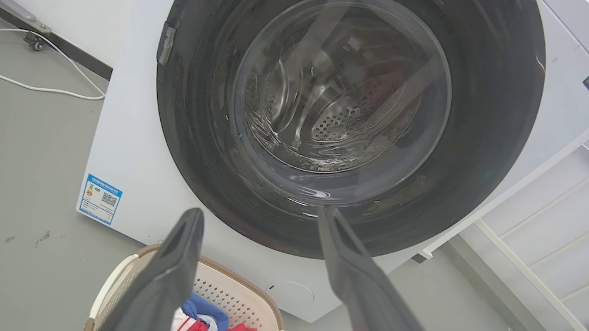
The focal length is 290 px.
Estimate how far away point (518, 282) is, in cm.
164.5
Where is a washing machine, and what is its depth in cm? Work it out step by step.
Location: (382, 104)
Opposite edges: (89, 156), (561, 156)
Span in the image = 561 − 89 = 472 px
Physical span ≈ 76.0 cm
Distance from the camera = focal length × physical span ÷ span in the image = 290 × 76.0 ÷ 472 = 46.7 cm
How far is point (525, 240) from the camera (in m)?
1.590
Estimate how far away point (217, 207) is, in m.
0.490
